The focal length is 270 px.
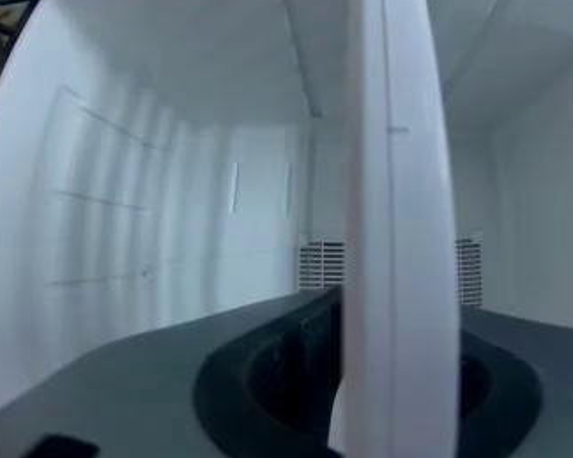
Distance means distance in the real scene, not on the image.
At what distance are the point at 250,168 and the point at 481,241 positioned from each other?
0.27 metres

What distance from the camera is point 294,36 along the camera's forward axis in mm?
138

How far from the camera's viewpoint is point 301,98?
0.691ft

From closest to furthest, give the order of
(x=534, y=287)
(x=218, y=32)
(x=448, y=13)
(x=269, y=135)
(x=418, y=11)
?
(x=418, y=11)
(x=448, y=13)
(x=218, y=32)
(x=534, y=287)
(x=269, y=135)

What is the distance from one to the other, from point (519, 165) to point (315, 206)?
21.9cm

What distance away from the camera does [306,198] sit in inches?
11.20

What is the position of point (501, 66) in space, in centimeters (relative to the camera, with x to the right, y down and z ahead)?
(15.2, -11.3, 12.7)

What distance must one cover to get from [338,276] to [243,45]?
22.7 centimetres

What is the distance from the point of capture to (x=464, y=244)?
0.810ft

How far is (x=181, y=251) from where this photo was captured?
319mm

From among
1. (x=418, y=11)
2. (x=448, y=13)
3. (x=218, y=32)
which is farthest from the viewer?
(x=218, y=32)

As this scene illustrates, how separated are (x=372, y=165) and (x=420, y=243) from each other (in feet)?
0.07

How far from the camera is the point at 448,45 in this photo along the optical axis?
0.405 ft

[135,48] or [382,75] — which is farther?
[135,48]

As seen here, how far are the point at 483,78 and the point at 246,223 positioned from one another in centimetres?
27.0

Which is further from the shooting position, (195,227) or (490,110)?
(195,227)

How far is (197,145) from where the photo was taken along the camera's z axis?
309mm

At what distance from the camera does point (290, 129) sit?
0.28 meters

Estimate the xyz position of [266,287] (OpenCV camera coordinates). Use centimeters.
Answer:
(-2.2, 6.2, 29.9)

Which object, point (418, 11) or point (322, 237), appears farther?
point (322, 237)

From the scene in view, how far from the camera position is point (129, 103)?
0.22 m

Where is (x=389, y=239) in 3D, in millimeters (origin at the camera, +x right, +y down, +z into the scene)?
(24, 3, 60)

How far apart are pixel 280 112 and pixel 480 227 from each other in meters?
0.24
